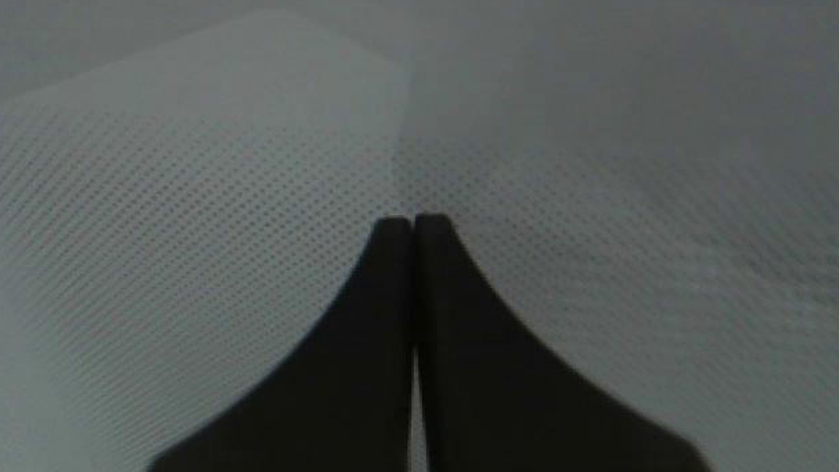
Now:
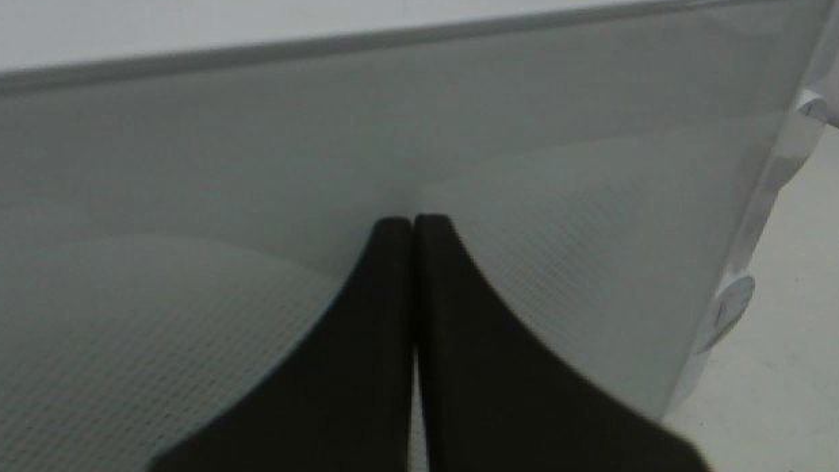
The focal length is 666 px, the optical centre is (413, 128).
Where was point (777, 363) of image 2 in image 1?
out of view
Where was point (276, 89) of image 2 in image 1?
out of view
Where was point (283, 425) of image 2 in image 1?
on the gripper
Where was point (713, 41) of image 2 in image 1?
out of view
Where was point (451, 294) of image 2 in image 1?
on the gripper
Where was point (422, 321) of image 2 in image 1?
on the gripper
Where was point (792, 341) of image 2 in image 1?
out of view
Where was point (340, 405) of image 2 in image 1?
on the gripper
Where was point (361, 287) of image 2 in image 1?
on the gripper
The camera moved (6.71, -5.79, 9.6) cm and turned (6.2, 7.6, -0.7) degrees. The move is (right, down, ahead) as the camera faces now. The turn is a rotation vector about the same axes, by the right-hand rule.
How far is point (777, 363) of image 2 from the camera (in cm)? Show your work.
In image 1: out of view, so can't triangulate
Depth ≈ 36.5 cm
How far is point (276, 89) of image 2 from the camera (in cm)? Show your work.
In image 1: out of view, so can't triangulate
Depth ≈ 10.0 cm
